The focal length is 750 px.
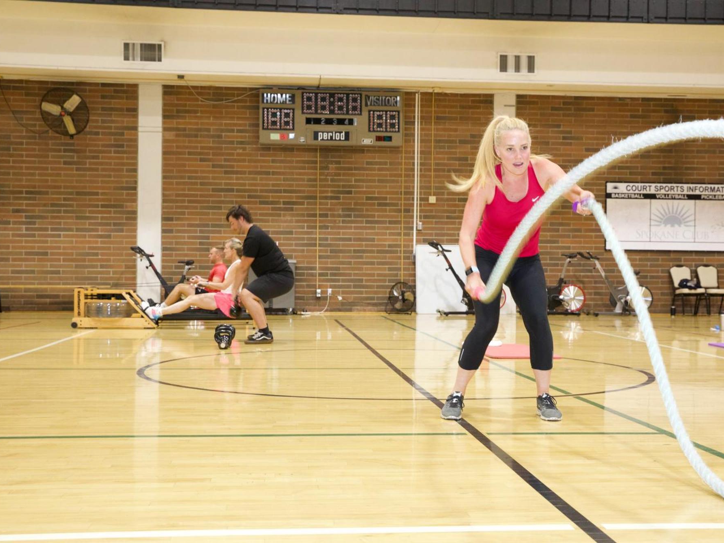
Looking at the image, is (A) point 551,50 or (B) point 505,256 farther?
(A) point 551,50

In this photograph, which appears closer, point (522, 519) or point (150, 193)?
point (522, 519)

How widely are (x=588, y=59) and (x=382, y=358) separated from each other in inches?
328

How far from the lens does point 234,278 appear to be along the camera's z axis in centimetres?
715

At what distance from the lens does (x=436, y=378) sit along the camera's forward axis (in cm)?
517

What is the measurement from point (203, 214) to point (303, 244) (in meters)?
1.79

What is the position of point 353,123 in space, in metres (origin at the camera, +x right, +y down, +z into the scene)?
(-0.14, -2.51, 12.68)

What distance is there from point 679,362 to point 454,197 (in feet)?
25.2

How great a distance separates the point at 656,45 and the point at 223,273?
818cm

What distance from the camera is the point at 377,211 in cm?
1322

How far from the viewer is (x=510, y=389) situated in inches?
184

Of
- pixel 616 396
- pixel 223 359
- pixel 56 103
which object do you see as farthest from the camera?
pixel 56 103

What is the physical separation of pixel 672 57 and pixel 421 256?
541 centimetres

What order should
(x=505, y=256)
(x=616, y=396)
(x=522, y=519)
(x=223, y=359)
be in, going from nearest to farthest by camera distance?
(x=522, y=519) → (x=505, y=256) → (x=616, y=396) → (x=223, y=359)

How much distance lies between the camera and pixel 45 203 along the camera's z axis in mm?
12634

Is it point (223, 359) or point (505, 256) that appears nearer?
point (505, 256)

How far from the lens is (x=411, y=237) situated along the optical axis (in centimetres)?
1323

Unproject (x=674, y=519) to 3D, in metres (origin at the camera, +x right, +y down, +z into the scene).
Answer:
(0.91, 0.73, 2.17)

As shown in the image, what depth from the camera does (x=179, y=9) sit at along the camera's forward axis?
11.2 meters

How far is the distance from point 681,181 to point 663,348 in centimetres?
738

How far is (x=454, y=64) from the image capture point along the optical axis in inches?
486

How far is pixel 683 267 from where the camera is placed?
13277 mm

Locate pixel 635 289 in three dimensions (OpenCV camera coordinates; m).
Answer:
(0.87, 0.06, 2.36)
